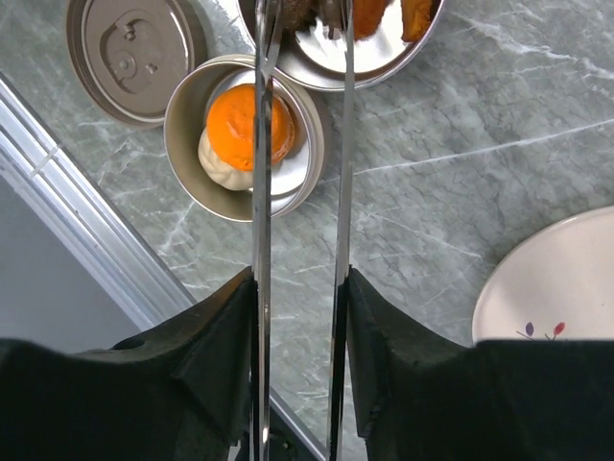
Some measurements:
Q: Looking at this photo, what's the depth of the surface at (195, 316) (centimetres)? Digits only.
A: 9.5
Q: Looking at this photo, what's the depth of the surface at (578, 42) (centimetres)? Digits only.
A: 22.7
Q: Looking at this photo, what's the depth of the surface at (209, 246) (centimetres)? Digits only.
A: 36.5
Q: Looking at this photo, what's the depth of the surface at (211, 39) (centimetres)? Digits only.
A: 28.6
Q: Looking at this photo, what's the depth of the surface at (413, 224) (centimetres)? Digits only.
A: 30.1
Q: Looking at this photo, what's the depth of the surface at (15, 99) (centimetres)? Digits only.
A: 35.7
